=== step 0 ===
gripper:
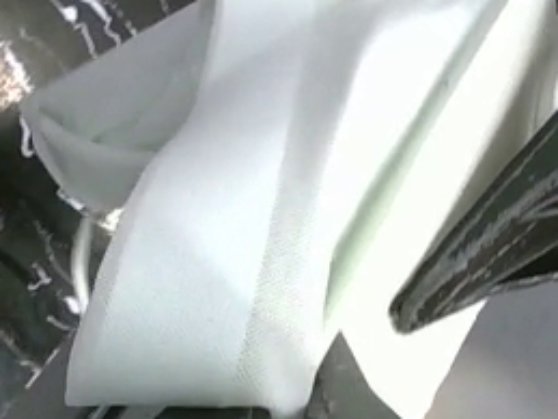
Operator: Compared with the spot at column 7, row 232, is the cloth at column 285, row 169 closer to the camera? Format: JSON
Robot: {"answer": true}
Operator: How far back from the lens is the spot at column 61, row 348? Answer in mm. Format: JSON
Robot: {"answer_mm": 353}
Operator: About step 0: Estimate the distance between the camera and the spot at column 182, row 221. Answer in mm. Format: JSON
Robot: {"answer_mm": 104}
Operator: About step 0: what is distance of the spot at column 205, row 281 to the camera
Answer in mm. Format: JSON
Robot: {"answer_mm": 101}
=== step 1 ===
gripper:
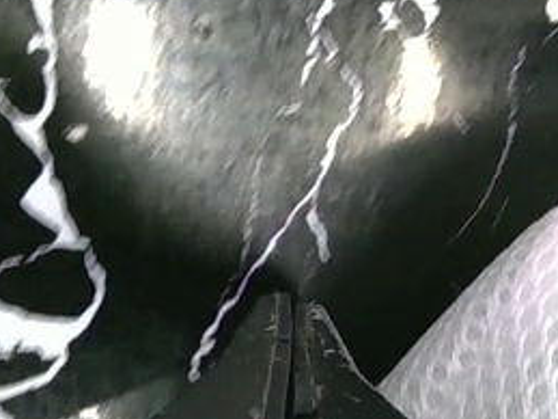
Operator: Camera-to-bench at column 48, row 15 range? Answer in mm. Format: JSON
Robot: {"answer_mm": 125}
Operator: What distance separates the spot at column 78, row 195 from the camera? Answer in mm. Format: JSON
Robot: {"answer_mm": 134}
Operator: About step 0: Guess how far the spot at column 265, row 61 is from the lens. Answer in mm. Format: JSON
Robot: {"answer_mm": 125}
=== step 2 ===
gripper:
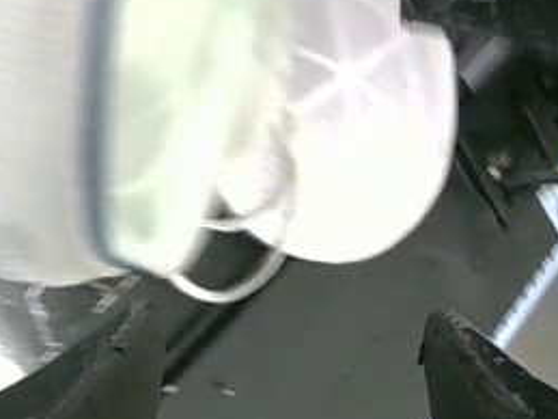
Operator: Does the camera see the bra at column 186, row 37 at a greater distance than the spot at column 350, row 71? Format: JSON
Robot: {"answer": false}
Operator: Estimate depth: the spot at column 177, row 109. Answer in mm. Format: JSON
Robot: {"answer_mm": 239}
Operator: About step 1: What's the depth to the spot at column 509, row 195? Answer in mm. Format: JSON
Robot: {"answer_mm": 165}
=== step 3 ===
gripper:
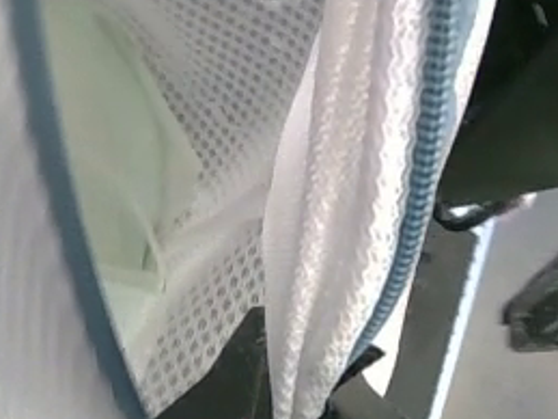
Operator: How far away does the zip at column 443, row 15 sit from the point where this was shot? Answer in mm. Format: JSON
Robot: {"answer_mm": 93}
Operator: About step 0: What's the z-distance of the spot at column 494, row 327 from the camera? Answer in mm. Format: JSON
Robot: {"answer_mm": 587}
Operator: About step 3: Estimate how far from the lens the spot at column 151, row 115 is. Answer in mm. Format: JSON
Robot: {"answer_mm": 258}
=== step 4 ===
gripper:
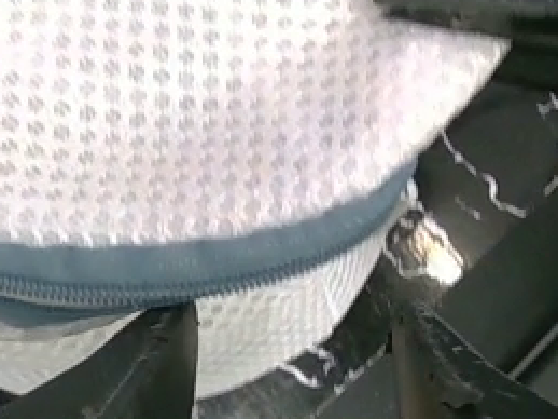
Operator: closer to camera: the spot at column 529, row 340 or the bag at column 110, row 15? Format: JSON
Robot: {"answer": "bag at column 110, row 15"}
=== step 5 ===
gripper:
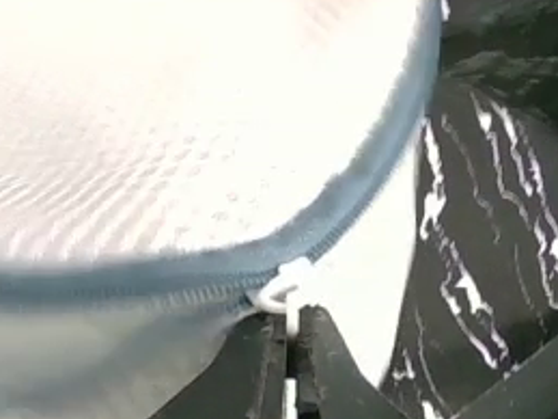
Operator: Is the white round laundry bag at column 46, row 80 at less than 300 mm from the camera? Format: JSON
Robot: {"answer": true}
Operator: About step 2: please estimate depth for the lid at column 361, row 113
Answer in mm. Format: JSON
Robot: {"answer_mm": 381}
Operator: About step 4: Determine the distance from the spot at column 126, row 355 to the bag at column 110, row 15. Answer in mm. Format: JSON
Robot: {"answer_mm": 59}
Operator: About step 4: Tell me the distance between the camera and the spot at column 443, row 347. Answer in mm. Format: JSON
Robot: {"answer_mm": 120}
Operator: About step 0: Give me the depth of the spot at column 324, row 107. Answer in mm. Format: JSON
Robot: {"answer_mm": 115}
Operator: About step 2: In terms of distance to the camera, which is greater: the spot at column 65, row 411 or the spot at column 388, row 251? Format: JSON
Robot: {"answer": "spot at column 388, row 251"}
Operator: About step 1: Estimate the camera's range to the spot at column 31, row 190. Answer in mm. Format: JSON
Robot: {"answer_mm": 131}
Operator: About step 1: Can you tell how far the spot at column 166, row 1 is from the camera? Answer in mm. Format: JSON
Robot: {"answer_mm": 130}
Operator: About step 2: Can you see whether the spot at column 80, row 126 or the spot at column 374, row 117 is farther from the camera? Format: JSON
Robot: {"answer": "spot at column 374, row 117"}
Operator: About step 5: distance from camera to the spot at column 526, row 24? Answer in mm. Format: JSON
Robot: {"answer_mm": 158}
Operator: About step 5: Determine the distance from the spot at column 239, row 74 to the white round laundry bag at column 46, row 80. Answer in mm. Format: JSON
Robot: {"answer_mm": 35}
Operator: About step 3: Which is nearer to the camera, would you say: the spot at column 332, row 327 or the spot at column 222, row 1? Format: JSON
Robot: {"answer": "spot at column 332, row 327"}
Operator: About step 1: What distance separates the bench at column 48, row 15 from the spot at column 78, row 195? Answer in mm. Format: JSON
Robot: {"answer_mm": 28}
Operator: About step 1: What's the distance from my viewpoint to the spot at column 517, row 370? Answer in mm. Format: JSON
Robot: {"answer_mm": 134}
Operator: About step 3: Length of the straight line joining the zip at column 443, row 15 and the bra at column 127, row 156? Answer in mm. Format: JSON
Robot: {"answer_mm": 171}
